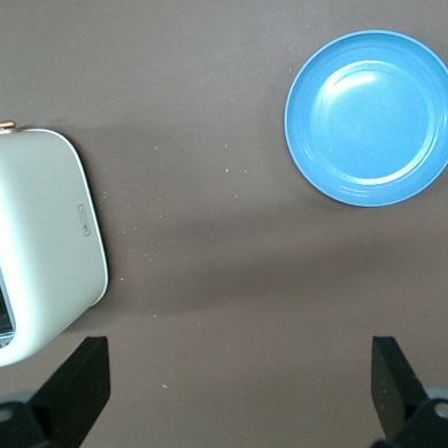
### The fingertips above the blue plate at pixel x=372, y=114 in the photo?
No

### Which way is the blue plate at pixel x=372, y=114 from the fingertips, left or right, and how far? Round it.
Right 0.13 m

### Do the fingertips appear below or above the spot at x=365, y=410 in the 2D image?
Above

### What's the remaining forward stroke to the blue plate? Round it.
0.37 m

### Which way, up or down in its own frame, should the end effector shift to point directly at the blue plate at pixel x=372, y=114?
Up

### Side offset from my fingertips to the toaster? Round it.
Left 0.23 m

